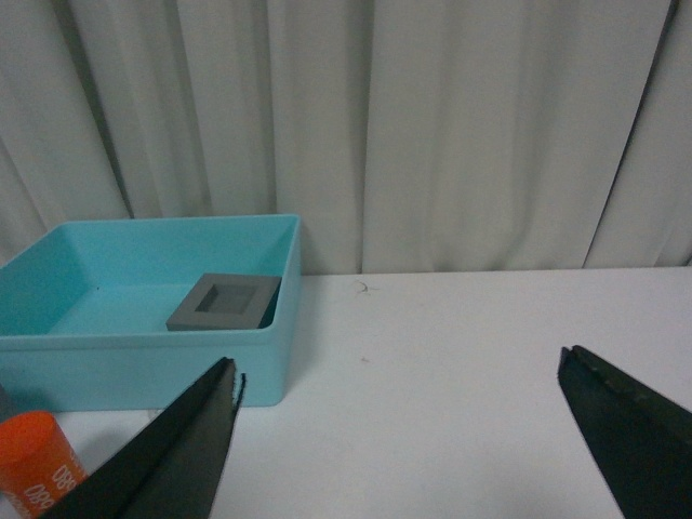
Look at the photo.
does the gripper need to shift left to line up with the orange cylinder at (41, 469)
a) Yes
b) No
a)

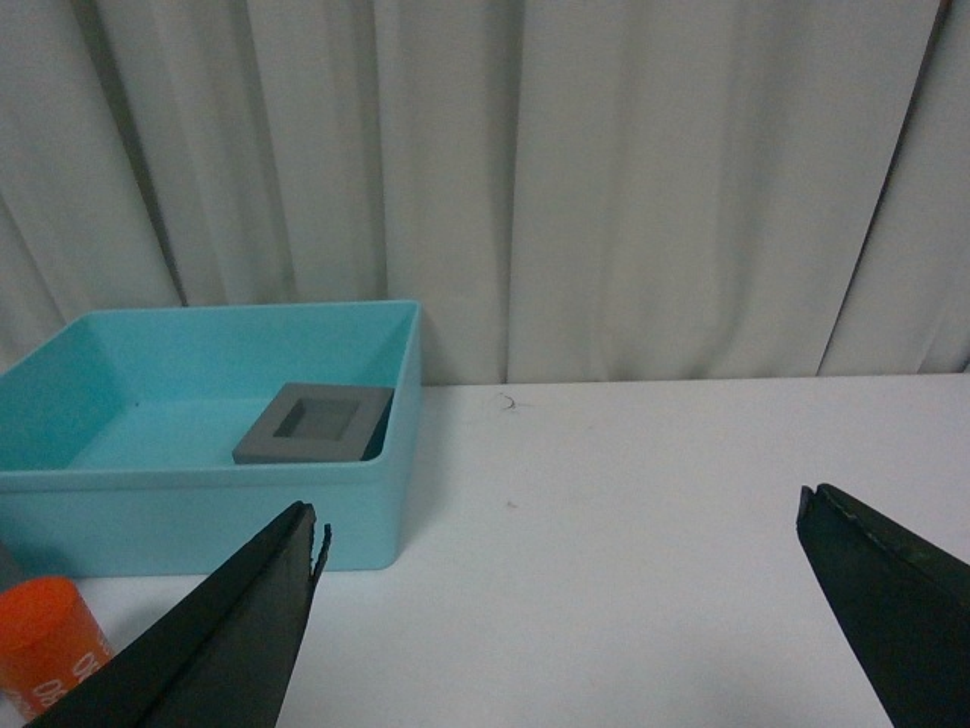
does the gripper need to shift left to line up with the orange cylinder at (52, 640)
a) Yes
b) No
a)

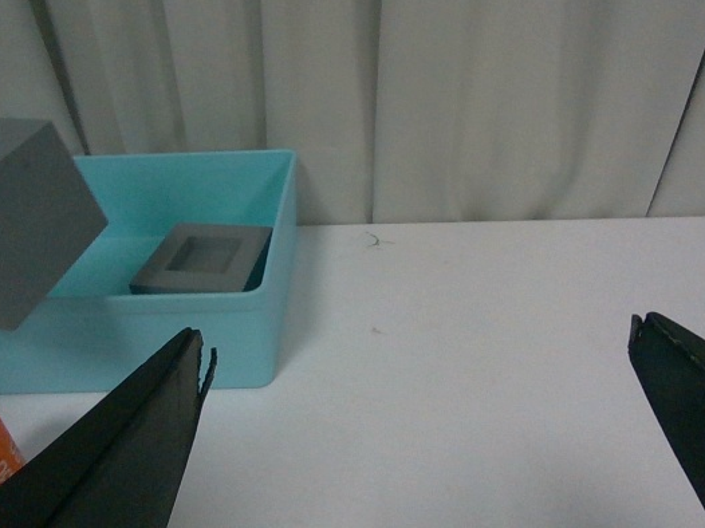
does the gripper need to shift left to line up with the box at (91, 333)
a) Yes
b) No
a)

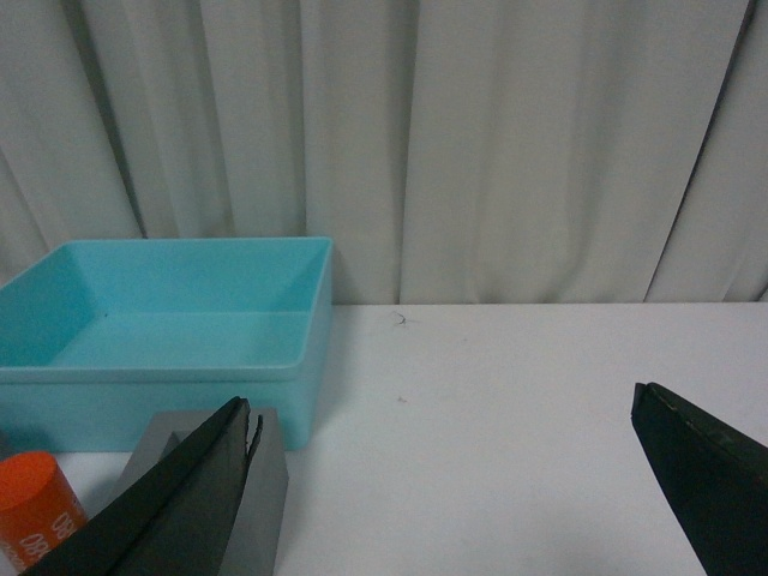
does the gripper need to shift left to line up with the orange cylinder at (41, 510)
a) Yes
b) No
a)

